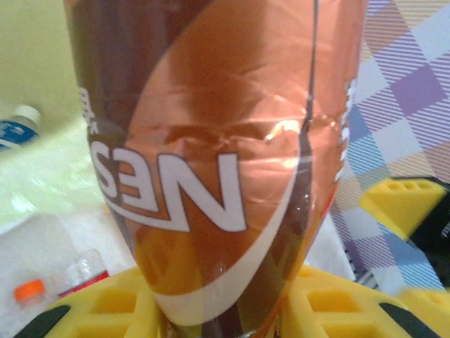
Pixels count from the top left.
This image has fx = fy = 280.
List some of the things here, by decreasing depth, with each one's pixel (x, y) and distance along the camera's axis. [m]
- purple checkered cloth: [399, 119], 0.673 m
- clear plastic bottle: [88, 268], 0.375 m
- blue bottle with white cap: [16, 131], 0.355 m

